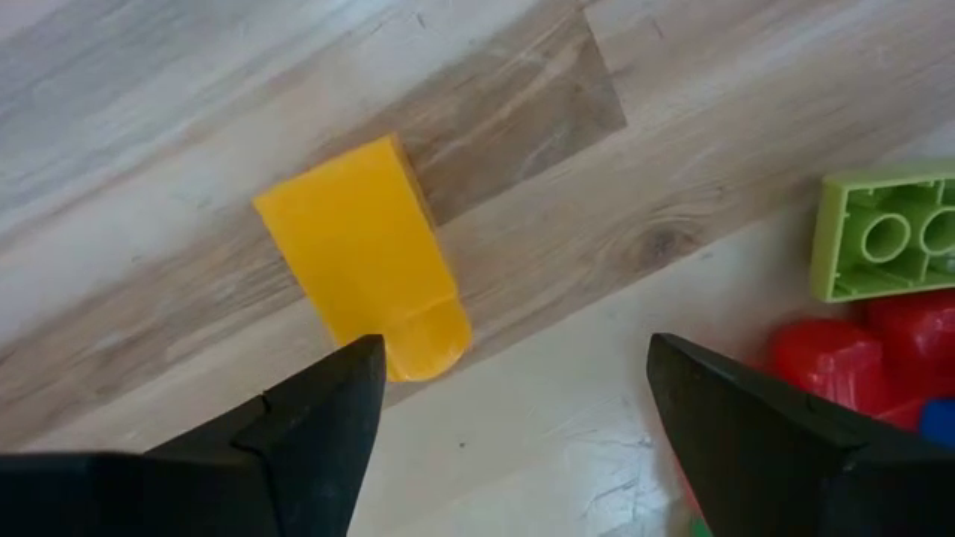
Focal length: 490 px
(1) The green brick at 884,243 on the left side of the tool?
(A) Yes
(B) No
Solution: B
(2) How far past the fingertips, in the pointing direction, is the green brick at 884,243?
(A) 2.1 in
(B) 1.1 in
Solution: B
